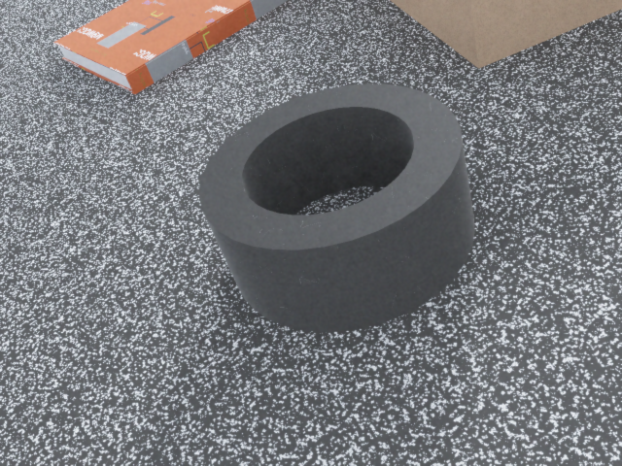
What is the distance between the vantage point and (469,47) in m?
0.420

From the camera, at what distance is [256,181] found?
1.081ft

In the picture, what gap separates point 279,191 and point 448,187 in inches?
3.88

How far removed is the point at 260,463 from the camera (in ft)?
0.848

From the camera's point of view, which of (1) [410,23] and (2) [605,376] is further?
(1) [410,23]

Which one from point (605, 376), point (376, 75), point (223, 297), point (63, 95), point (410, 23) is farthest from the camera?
point (63, 95)

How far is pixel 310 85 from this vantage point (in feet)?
1.498

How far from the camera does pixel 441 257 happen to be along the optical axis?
11.39 inches

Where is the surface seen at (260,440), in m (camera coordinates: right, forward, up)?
(-0.019, 0.266, -0.077)

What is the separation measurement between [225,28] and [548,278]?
34.7cm

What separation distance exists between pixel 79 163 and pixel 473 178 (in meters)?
0.255

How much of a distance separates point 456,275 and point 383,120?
7.9 cm

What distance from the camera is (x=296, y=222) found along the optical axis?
278 mm

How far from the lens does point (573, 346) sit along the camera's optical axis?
0.261 metres

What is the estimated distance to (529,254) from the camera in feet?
0.985

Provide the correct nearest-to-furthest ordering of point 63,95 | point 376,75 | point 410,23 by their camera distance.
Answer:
point 376,75
point 410,23
point 63,95

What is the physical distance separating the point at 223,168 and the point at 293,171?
4.3cm

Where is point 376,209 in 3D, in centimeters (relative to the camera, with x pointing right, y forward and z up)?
(2.5, 27.2, 0.9)

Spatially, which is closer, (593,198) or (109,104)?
(593,198)

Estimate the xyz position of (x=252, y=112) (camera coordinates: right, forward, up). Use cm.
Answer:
(-3.7, 45.1, 7.6)

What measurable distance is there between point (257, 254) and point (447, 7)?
23.1 centimetres

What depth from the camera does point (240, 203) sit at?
0.977 ft

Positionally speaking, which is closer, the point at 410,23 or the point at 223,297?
the point at 223,297
